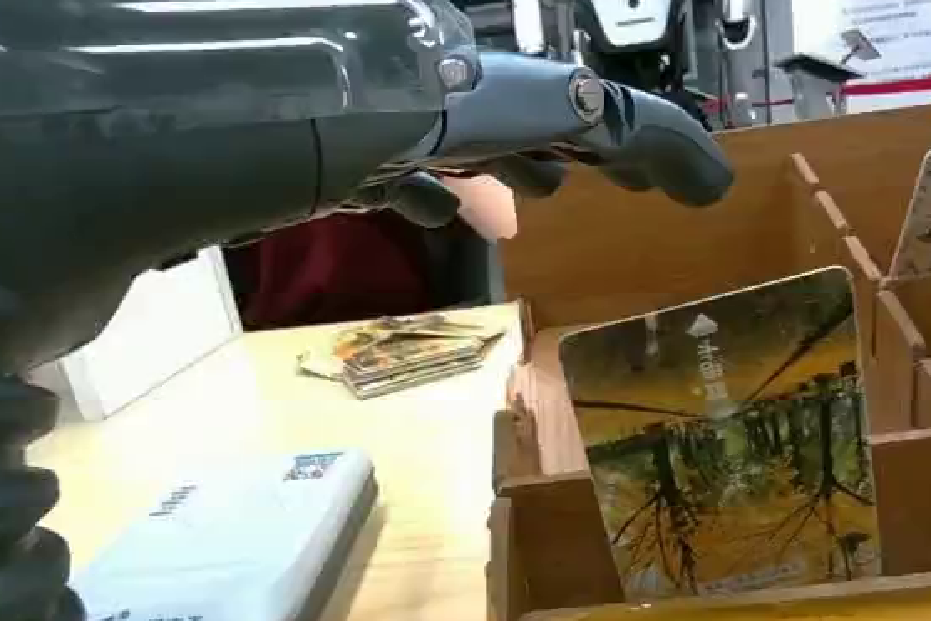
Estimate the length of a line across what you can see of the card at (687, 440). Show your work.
Real span ≈ 5.4 cm
Opposite edges: (587, 452), (864, 420)
Span in pixels = √((864 - 587)² + (452 - 420)²) = 279 px
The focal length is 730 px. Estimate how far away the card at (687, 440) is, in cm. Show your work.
Depth = focal length · real span / span in pixels = 730 · 5.4 / 279 = 14.1 cm
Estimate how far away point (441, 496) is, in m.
0.327
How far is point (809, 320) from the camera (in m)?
0.131
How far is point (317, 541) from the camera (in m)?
0.254
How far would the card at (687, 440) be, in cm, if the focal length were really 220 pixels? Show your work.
Depth = focal length · real span / span in pixels = 220 · 5.4 / 279 = 4.3 cm
